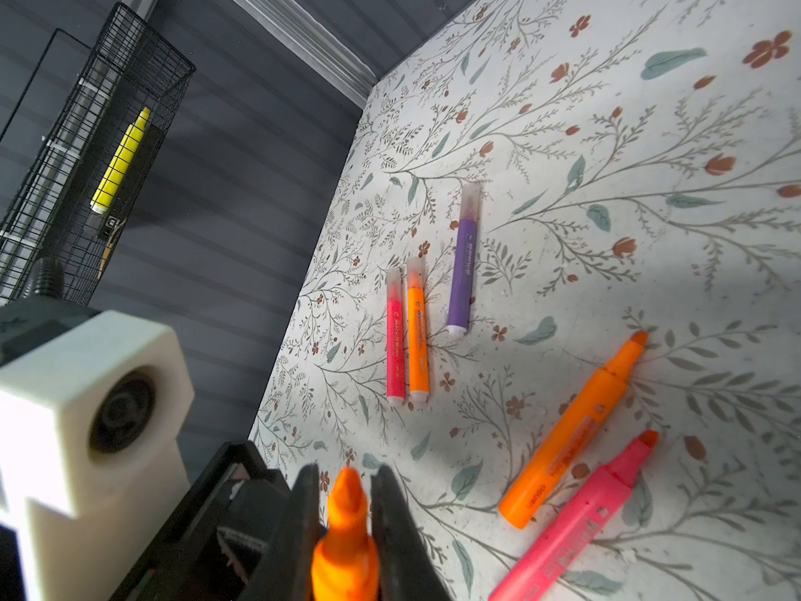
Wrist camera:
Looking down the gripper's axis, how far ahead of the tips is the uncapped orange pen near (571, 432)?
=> Approximately 6.6 centimetres
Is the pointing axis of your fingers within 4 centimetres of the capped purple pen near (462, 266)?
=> No
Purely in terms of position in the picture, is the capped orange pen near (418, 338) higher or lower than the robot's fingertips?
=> Higher
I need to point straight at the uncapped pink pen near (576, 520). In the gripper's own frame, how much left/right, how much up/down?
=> 10.8 centimetres to the right; 7.5 centimetres down
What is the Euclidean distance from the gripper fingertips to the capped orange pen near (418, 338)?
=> Approximately 20.8 centimetres
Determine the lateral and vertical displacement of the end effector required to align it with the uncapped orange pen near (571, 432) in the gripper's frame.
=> 11.5 centimetres to the right; 5.1 centimetres down
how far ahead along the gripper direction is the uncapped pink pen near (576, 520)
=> Approximately 3.8 centimetres
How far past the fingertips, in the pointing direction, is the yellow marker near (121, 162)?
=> Approximately 32.8 centimetres
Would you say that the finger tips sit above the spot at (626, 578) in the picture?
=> Yes
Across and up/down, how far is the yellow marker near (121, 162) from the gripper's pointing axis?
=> 25.6 centimetres to the left; 4.5 centimetres up
